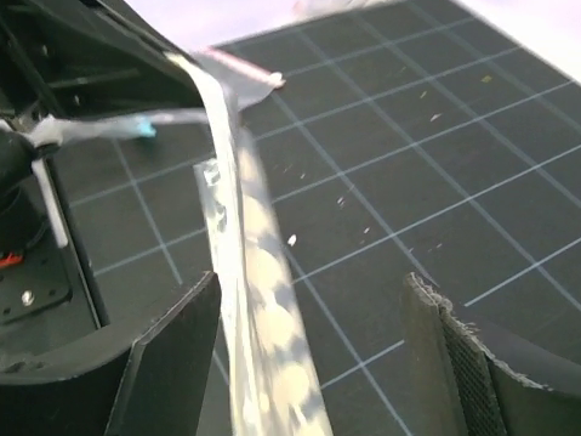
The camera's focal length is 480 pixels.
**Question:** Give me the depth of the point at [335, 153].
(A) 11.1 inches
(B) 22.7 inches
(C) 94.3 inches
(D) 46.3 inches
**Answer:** B

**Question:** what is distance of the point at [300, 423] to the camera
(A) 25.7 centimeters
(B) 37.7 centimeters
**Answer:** B

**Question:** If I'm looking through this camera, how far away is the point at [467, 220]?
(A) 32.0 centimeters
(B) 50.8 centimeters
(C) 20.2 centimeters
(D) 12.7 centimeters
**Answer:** B

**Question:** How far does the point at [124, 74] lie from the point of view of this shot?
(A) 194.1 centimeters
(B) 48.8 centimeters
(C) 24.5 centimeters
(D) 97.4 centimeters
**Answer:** C

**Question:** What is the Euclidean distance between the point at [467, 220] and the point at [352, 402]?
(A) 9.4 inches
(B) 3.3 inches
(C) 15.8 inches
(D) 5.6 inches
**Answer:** A

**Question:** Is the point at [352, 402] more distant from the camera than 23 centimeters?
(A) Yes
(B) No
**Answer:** A

